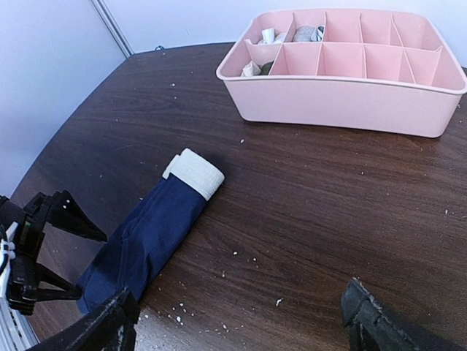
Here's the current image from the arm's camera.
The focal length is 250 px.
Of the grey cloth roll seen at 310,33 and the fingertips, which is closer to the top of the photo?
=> The grey cloth roll seen at 310,33 is closer to the top edge than the fingertips.
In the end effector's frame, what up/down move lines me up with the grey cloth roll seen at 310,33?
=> The gripper should go 162 mm up.
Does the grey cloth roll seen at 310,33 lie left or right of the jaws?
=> Going by the photo, right.
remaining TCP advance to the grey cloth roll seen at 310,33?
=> Estimated 374 mm.
